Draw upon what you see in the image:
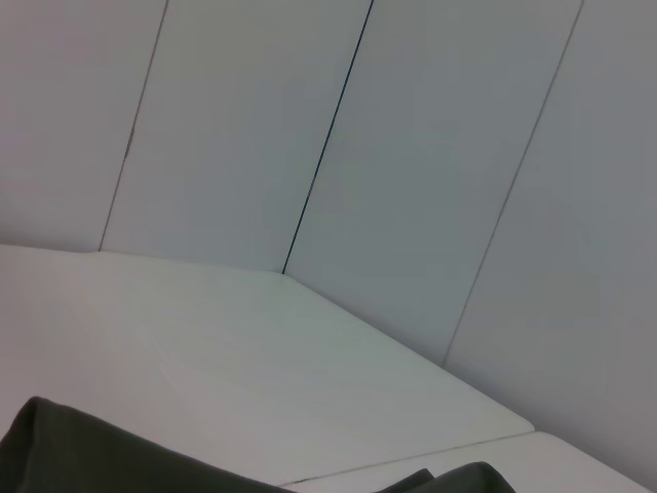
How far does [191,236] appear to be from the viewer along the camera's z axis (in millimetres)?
1110

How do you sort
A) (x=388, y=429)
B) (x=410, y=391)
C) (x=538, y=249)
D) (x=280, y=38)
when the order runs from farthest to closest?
(x=280, y=38) → (x=538, y=249) → (x=410, y=391) → (x=388, y=429)

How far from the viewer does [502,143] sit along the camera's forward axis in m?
1.021

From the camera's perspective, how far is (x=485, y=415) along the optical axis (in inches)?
33.73

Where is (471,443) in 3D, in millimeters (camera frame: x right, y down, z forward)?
(177, 228, 745)

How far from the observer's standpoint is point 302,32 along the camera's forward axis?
112.5 cm

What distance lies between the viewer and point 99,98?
0.925 metres

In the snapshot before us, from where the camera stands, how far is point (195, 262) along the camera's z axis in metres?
1.131

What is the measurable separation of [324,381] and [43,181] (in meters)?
0.500

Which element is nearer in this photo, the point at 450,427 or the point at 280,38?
the point at 450,427

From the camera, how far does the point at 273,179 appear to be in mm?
1196

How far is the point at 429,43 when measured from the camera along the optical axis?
112.2 cm

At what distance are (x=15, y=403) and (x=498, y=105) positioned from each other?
0.831 metres

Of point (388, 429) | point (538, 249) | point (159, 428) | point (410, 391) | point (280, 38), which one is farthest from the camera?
point (280, 38)

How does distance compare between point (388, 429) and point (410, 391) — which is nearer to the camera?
point (388, 429)

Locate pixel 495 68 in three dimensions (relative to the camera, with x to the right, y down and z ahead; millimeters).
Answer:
(286, -302, 1041)

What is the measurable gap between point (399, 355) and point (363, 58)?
1.903ft

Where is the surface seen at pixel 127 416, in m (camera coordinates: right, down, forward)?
(-0.168, 0.144, 0.547)

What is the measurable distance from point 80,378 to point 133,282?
337 mm

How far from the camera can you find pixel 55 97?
34.77 inches

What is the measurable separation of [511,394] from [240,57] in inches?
27.64

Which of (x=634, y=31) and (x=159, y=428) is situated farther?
(x=634, y=31)

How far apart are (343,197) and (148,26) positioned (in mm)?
467
